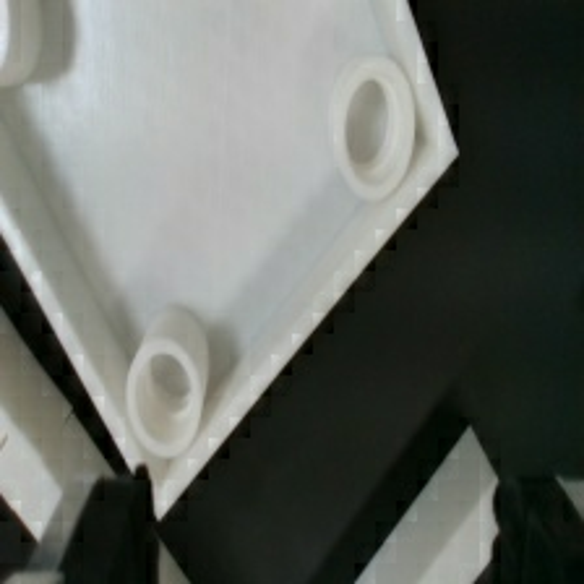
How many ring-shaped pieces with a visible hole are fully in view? Two
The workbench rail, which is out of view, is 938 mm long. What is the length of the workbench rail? 938 mm
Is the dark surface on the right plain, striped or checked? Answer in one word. Plain
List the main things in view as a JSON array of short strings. ["white panel with raised edges", "round hollow sockets", "white pieces at the lower edges", "black gripper fingers", "dark surface"]
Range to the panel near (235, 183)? 7.7 inches
